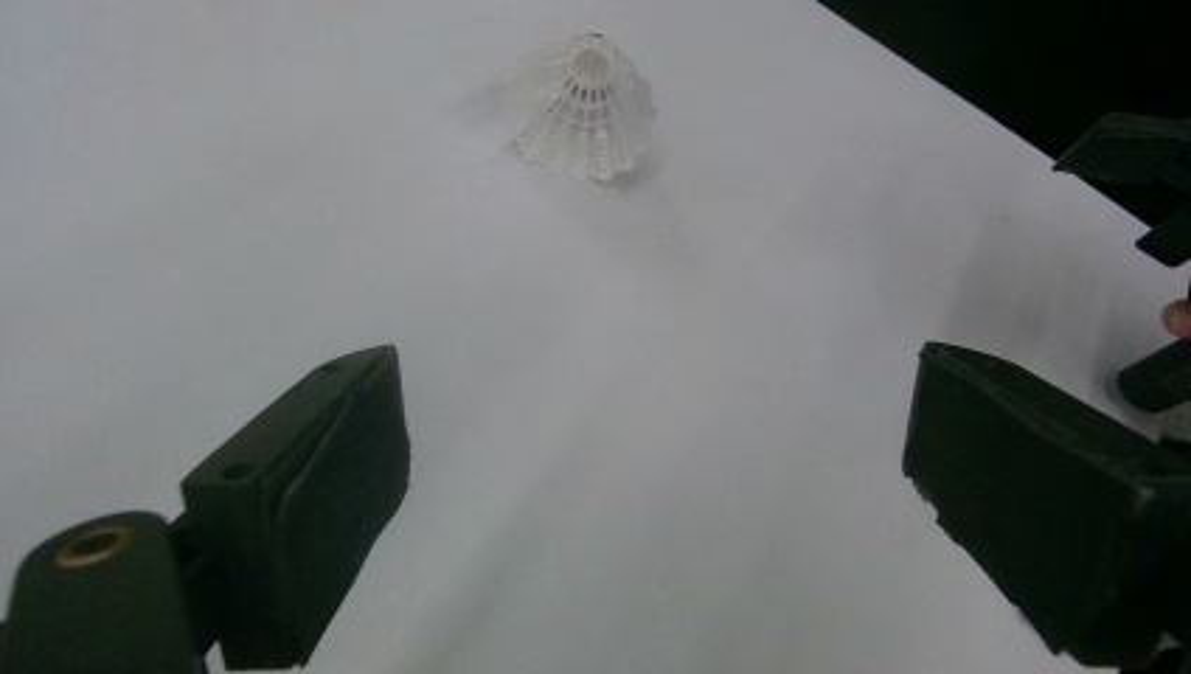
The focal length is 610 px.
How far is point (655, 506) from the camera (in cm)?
21.2
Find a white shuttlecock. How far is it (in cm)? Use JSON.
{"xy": [580, 99], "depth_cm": 29.5}
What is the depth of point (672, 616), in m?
0.20
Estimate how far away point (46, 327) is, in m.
0.19
